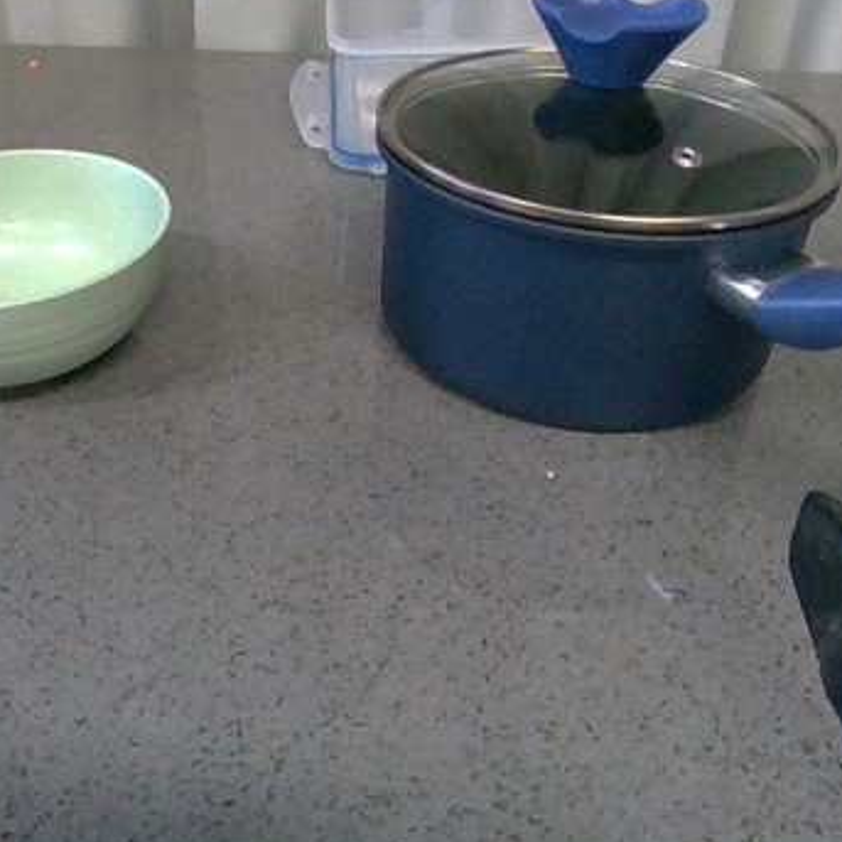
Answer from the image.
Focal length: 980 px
Input: If the long handle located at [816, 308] is the target, which direction of camera turn would worsen the aim, right or left?
Output: left
Input: To fix the centring error on the long handle, should the camera be rotated right or left?
Output: right
